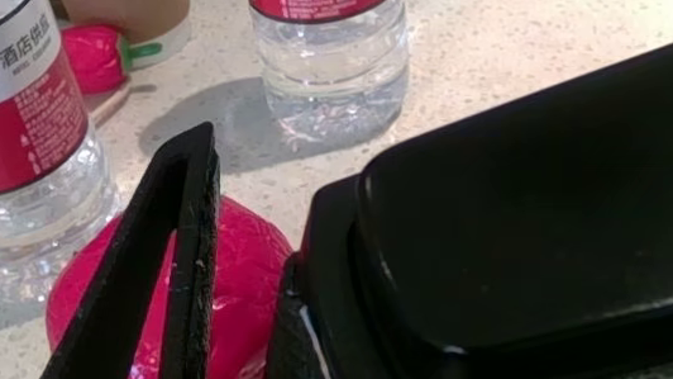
Query: Quick check: how far is the spot at (261,279) from the spot at (135,10)? In centimetres, please. A rough figure will do. Write numbers in words.
Result: twenty-three centimetres
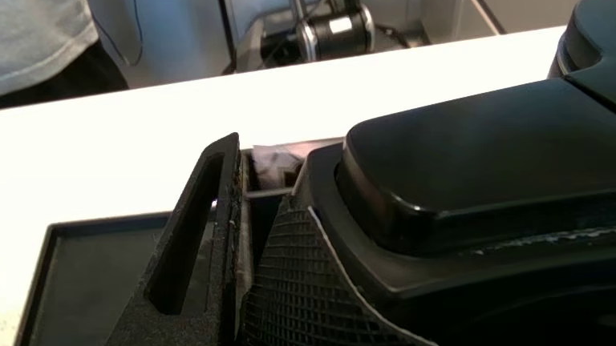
Query: Quick check: how far is the spot at (272,171) from the spot at (68,137)? In centimetres, please. A rough figure will do. Write numbers in words.
Result: thirty centimetres
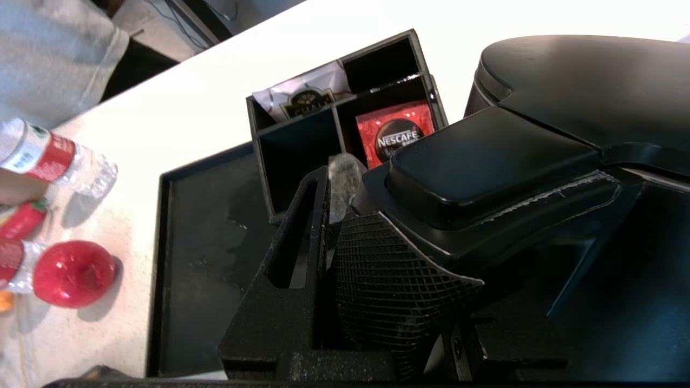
Query: Quick check: how far is the black tray near (204,258) from the tea bag near (343,181)? In centimetres, please. A rough figure will do. Write numbers in words.
Result: twenty-two centimetres
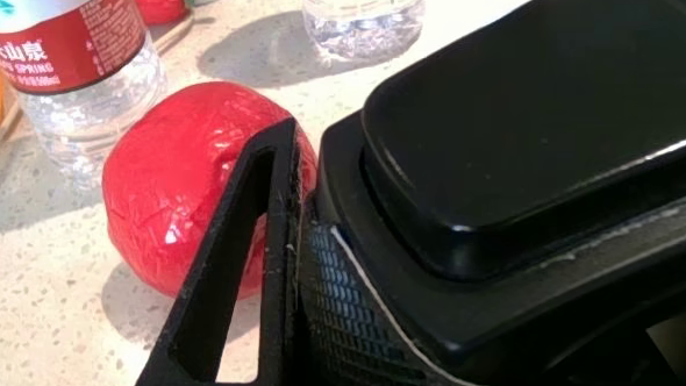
Query: Quick check: how far is the spot at (648,213) from the red ball near (183,180)? In centimetres, please. A rough figure will do. Write numbers in words.
Result: nineteen centimetres
